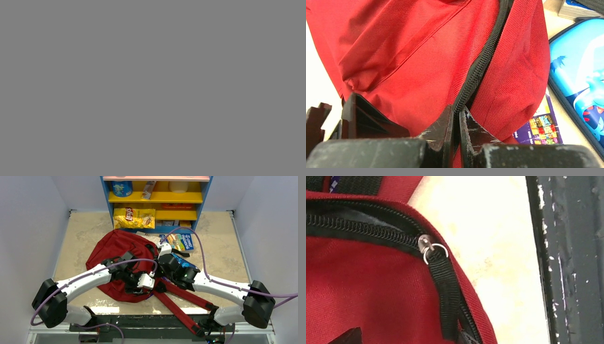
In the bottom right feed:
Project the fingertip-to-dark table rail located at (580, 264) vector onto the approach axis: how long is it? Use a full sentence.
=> Moving straight along its axis, the tool tip reaches the level of the dark table rail located at (580, 264) after 3.0 in.
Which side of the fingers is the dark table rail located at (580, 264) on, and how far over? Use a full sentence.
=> The lateral offset of the dark table rail located at (580, 264) from the gripper fingertips is 5.4 in right.
